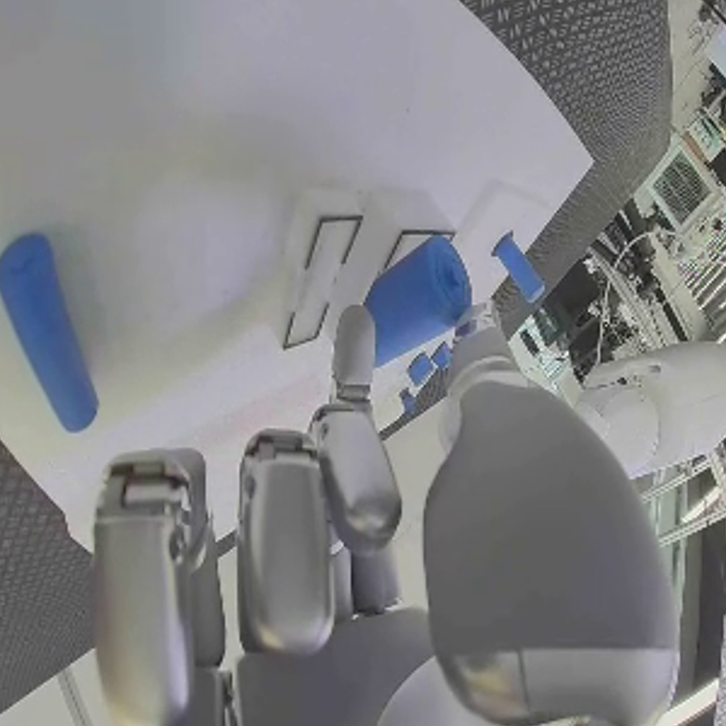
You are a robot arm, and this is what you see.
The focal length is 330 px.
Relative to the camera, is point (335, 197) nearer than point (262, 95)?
no
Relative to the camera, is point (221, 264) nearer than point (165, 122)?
no
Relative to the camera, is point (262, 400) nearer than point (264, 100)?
no
